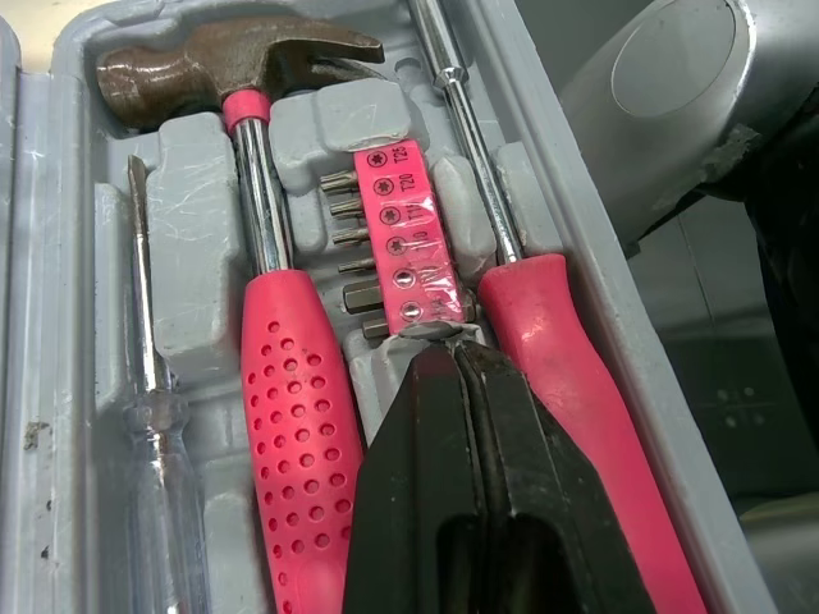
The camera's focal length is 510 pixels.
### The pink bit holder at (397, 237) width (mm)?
15 millimetres

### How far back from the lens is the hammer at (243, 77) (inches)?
4.6 inches

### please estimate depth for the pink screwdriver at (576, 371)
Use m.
0.091 metres

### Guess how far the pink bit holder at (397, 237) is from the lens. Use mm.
103 millimetres

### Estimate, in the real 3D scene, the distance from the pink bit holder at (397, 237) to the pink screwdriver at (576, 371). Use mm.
43 millimetres

